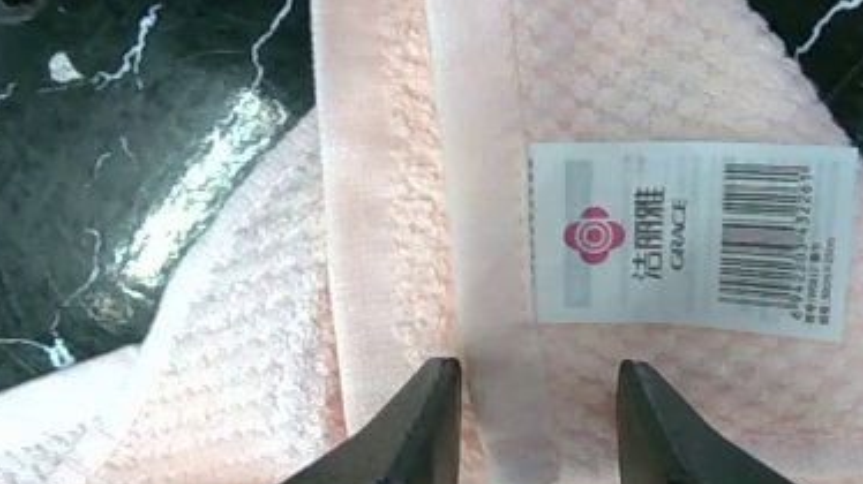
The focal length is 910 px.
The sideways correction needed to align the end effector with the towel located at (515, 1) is 0.3 cm to the left.
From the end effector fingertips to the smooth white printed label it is 3.1 cm.
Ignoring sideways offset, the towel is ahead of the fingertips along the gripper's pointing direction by 3.5 cm.
